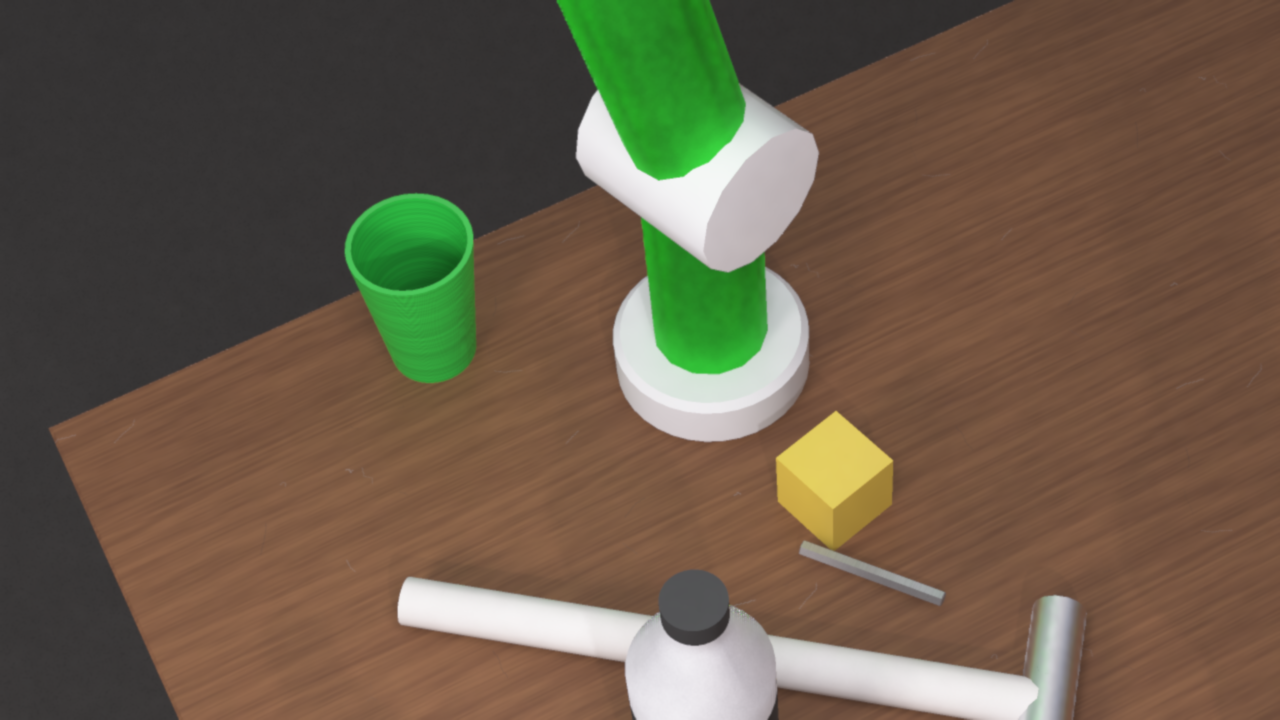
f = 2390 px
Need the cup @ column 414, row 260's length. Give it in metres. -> 0.11m.
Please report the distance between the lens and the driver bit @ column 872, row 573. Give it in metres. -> 1.23m.
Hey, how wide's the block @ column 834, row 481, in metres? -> 0.06m.
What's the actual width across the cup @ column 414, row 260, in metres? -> 0.06m.
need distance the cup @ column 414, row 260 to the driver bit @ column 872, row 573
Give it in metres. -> 0.31m.
